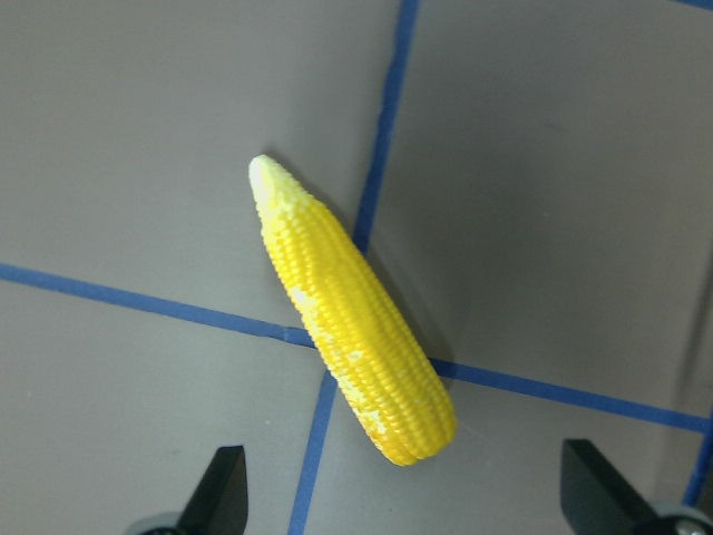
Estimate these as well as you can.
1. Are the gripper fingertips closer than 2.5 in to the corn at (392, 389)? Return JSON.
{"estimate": false}
